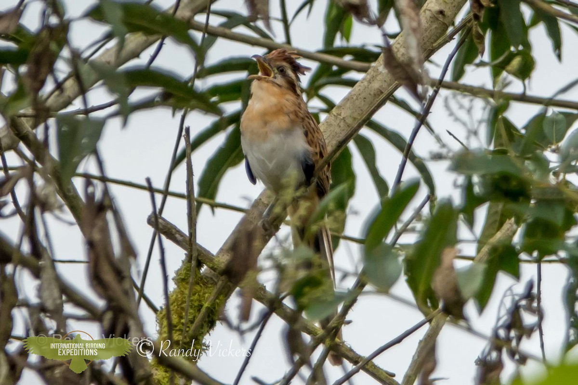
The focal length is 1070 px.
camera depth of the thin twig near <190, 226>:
41 inches
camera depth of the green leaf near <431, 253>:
29 inches
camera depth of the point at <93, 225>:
29 inches
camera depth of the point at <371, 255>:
29 inches
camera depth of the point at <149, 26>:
31 inches
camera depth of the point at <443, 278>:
28 inches
